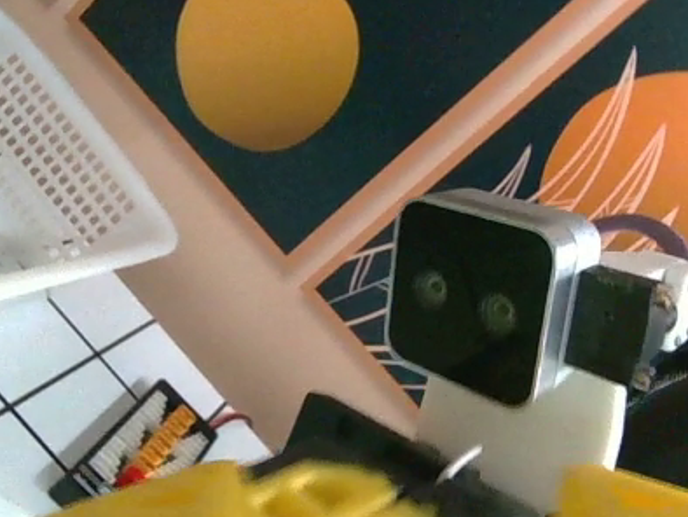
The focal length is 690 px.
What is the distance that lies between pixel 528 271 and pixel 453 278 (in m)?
0.019

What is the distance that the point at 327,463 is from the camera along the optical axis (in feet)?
0.482

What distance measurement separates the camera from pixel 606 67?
0.578 metres

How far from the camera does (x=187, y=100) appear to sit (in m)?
0.674

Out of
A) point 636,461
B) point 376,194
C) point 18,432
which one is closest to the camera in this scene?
point 636,461

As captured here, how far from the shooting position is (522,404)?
0.148 meters

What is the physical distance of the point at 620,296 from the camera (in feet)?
0.459

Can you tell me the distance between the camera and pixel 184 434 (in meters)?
0.544

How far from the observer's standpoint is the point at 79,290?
592mm

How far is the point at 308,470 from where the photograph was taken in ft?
0.468

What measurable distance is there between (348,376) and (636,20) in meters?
0.420

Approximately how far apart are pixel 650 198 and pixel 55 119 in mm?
505

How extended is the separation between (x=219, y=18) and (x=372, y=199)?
0.223 metres

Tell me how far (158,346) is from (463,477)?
50.3 centimetres

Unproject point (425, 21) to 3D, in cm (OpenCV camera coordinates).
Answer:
(7.3, -21.1, 60.6)

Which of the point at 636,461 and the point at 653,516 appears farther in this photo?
the point at 636,461

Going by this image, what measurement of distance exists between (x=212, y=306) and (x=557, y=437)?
58.5 cm

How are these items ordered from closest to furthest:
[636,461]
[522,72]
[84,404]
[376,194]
[636,461]
[84,404]
[522,72]
[376,194]

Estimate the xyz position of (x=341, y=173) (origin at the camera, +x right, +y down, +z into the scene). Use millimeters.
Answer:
(-2, -80, 653)

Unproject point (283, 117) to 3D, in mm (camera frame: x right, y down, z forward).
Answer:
(-56, -133, 655)

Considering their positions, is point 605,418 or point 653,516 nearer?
point 653,516

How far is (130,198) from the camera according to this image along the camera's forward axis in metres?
0.553

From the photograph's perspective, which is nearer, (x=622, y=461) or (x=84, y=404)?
(x=622, y=461)
